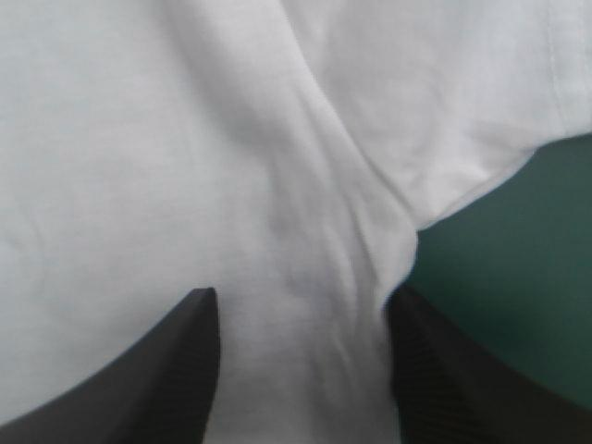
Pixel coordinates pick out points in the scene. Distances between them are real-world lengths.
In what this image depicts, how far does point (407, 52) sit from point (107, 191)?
0.293 ft

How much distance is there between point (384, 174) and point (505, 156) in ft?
0.104

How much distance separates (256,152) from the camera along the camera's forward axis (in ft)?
0.404

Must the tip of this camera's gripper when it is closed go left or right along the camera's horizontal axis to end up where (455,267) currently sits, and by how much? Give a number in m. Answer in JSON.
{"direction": "right", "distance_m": 0.041}

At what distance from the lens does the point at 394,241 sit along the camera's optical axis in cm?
12.0

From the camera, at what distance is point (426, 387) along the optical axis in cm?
9.1

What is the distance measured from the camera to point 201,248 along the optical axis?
124mm

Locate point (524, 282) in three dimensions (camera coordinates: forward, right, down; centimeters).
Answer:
(12.0, 6.0, 2.1)

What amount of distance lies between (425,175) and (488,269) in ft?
0.099

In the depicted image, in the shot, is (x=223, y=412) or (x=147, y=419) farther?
(x=223, y=412)

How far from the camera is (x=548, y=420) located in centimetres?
6.4

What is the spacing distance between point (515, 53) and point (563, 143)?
1.05 inches

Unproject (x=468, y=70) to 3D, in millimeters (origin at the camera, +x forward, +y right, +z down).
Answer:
(121, 45, -34)

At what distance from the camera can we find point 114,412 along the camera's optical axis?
67mm

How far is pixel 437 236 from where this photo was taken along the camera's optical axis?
0.403 ft

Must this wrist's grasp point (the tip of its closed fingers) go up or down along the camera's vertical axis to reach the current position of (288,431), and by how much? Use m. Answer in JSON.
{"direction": "down", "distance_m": 0.031}

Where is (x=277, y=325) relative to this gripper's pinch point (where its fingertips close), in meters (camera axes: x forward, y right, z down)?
(0.002, -0.006, 0.002)

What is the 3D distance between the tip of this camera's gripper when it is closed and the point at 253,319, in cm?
1.3

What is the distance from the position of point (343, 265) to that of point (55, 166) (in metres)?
0.084

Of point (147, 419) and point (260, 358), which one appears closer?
point (147, 419)

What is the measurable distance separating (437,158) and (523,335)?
5.1cm

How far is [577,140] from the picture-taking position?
4.68 inches

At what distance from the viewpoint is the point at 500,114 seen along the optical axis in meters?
0.119

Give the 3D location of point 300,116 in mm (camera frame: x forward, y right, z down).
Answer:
(120, 1, -22)
